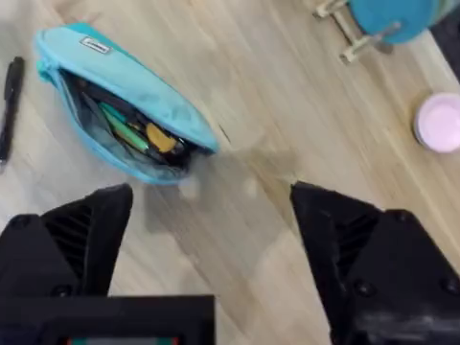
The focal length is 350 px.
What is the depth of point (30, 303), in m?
0.099
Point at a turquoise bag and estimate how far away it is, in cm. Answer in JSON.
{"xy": [80, 54], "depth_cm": 37.3}
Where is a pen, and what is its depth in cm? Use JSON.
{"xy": [14, 77], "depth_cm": 42.7}
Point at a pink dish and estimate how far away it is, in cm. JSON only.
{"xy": [445, 116], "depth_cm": 47.4}
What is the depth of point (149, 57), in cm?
44.8
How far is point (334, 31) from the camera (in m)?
0.469
